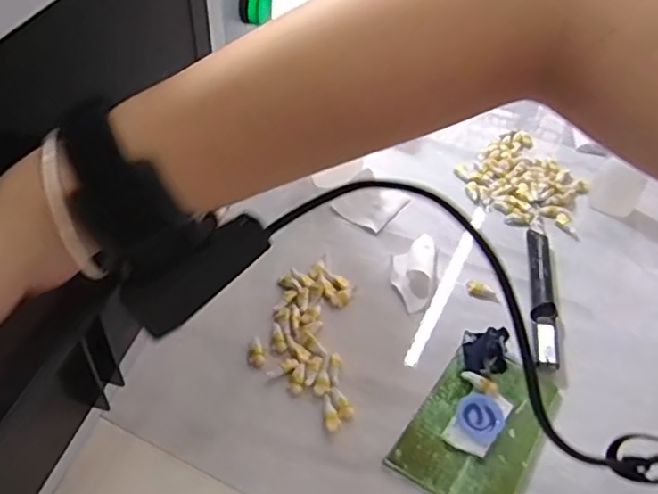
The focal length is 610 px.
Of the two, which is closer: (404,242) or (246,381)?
(246,381)

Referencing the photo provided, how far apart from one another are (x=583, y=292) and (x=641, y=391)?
3.08 inches

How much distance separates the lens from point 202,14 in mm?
358

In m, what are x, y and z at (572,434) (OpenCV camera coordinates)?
(0.142, 0.110, 0.353)

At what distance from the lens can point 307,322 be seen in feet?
1.295

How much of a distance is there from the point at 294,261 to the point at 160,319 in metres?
0.170

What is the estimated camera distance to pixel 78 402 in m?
0.317

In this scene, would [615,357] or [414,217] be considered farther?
[414,217]

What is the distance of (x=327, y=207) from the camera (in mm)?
470

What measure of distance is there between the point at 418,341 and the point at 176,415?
6.16 inches

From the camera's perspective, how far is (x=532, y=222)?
0.470 m

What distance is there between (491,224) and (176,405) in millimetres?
267

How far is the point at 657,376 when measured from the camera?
1.252 feet

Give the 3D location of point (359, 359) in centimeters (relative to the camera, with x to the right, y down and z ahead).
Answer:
(1.9, 7.1, 38.2)

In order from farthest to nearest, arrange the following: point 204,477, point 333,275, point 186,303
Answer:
1. point 333,275
2. point 204,477
3. point 186,303

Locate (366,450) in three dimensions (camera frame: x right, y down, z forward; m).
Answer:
(0.021, 0.115, 0.341)

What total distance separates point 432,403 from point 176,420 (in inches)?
5.91

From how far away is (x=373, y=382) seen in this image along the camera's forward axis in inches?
14.72

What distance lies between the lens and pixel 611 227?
482mm

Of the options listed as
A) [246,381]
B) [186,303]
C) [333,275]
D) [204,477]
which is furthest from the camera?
[333,275]

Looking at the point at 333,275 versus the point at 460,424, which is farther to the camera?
the point at 333,275

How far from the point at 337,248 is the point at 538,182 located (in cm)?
18.3

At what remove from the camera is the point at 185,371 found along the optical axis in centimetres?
37.2
